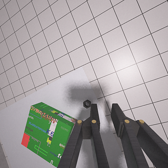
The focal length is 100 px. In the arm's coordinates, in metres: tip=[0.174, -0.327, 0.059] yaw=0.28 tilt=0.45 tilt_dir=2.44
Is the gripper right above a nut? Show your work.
Nut: at (84, 104)
Going straight down, the gripper lands at: (106, 99)
Offset right in the image ≈ -0.046 m
Offset up in the image ≈ -0.014 m
Image right, in the arm's axes = (cos(yaw), sin(yaw)) = (cos(0.28), sin(0.28)) = (0.961, 0.276)
Image up, in the arm's axes = (-sin(yaw), cos(yaw)) = (-0.276, 0.961)
Move = offset right * image right + offset up * image up = -0.046 * (0.961, 0.276) + (-0.014) * (-0.276, 0.961) = (-0.040, -0.026) m
Goal = tip + move = (0.174, -0.327) + (-0.040, -0.026) = (0.134, -0.353) m
Length of the move = sqrt((-0.040)^2 + (-0.026)^2) = 0.048 m
Lined up (within 0.02 m)? 0.048 >= 0.02, so no
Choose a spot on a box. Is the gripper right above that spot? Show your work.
Box: at (47, 132)
Going straight down, the gripper lands at: (106, 99)
Offset right in the image ≈ -0.122 m
Offset up in the image ≈ -0.072 m
Image right, in the arm's axes = (cos(yaw), sin(yaw)) = (cos(0.28), sin(0.28)) = (0.961, 0.276)
Image up, in the arm's axes = (-sin(yaw), cos(yaw)) = (-0.276, 0.961)
Move = offset right * image right + offset up * image up = -0.122 * (0.961, 0.276) + (-0.072) * (-0.276, 0.961) = (-0.097, -0.103) m
Goal = tip + move = (0.174, -0.327) + (-0.097, -0.103) = (0.077, -0.430) m
Length of the move = sqrt((-0.097)^2 + (-0.103)^2) = 0.141 m
Lined up (within 0.02 m)? 0.141 >= 0.02, so no
